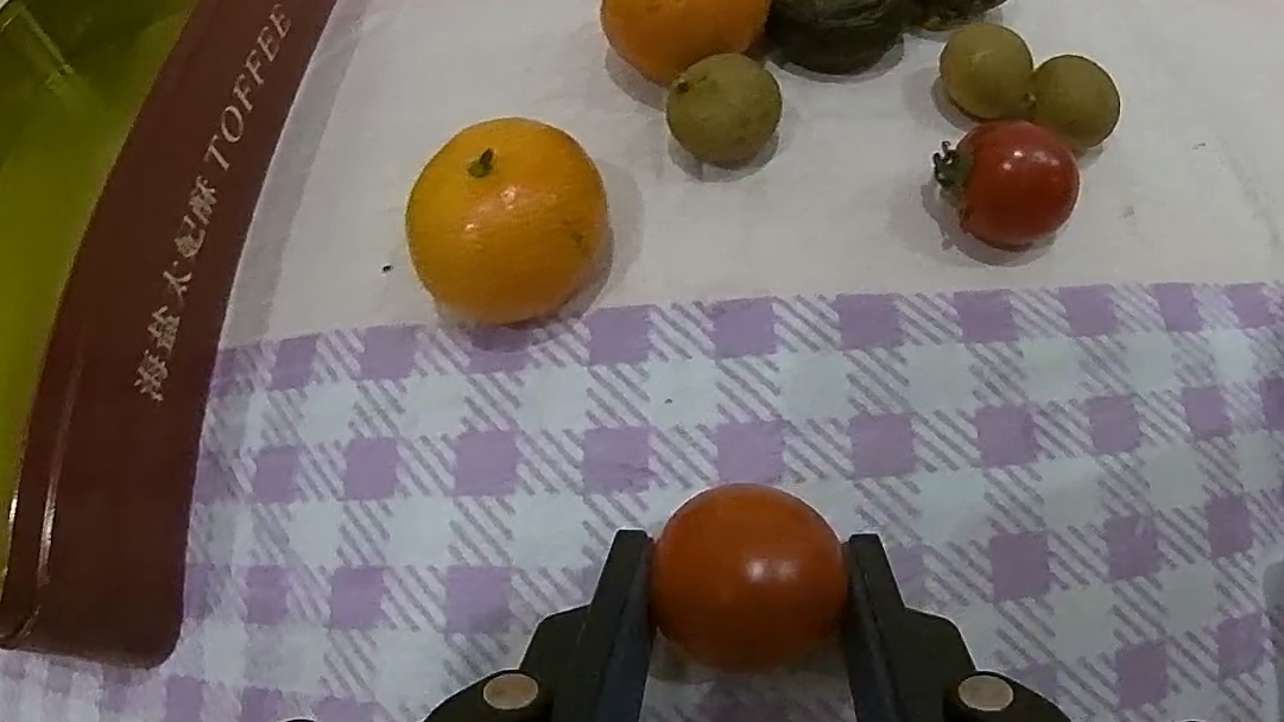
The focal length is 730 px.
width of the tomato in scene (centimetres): 3.0
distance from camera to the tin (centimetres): 13.2
